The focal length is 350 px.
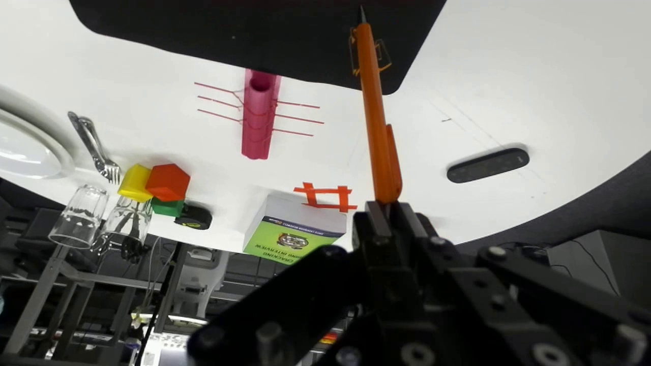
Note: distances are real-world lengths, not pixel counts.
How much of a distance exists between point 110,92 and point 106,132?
110 mm

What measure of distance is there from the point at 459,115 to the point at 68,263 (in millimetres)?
3143

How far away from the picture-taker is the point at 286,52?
392 millimetres

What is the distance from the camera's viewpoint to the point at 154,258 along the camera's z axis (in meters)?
3.454

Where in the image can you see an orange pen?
(375, 109)

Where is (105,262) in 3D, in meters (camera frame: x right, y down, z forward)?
(-2.034, 0.753, 3.292)

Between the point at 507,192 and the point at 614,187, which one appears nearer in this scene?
the point at 507,192

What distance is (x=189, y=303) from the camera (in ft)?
6.945

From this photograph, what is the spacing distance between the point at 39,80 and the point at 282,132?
335mm

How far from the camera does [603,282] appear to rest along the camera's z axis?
1.966 metres

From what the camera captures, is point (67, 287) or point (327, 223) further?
point (67, 287)

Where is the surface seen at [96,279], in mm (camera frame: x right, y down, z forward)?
(-1798, 779, 2798)

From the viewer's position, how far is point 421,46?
0.371 metres

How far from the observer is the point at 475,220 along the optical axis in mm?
709

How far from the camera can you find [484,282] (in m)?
0.096

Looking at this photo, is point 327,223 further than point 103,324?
No

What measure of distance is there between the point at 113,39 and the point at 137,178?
29.7 centimetres

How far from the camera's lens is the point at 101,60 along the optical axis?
17.10 inches
